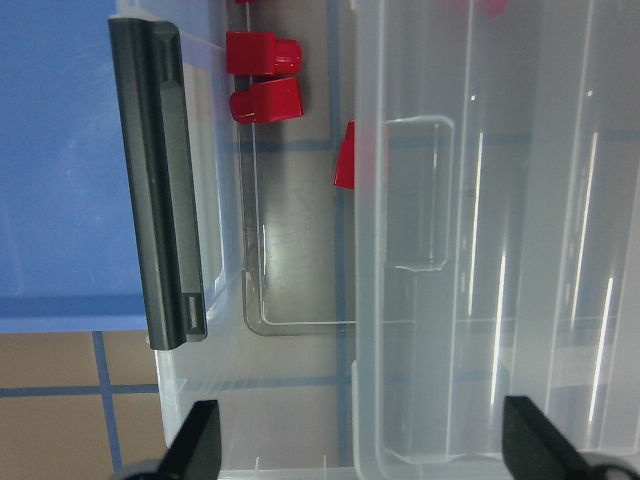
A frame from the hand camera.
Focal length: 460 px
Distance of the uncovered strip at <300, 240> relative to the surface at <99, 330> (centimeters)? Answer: approximately 20.0 cm
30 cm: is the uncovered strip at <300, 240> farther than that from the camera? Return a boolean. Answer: true
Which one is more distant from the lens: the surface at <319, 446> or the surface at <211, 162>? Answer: the surface at <319, 446>
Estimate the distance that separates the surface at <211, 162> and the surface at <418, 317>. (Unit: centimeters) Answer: approximately 24.7 cm
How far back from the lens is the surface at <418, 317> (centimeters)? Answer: approximately 45.4 cm
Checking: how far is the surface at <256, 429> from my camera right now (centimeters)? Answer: approximately 48.1 cm
